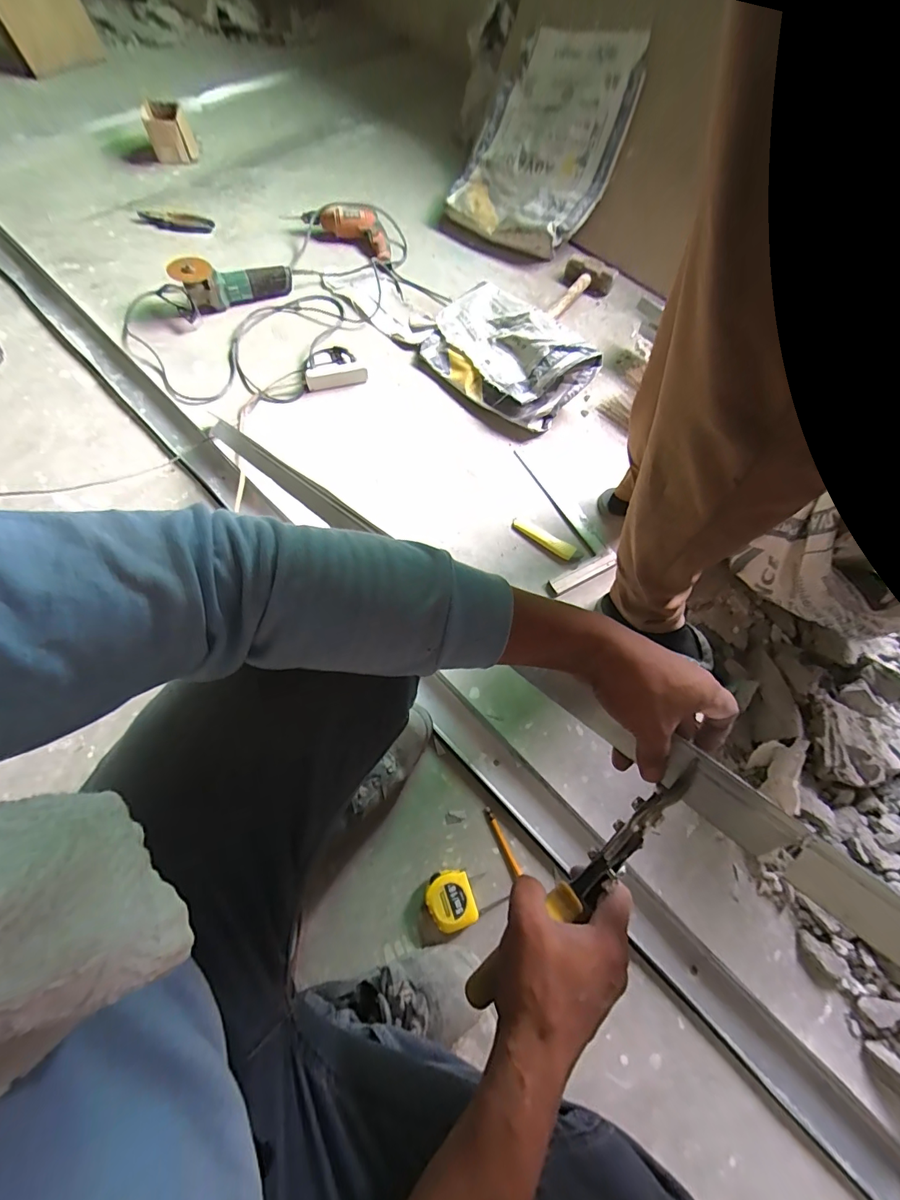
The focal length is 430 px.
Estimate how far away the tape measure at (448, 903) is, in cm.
63.1
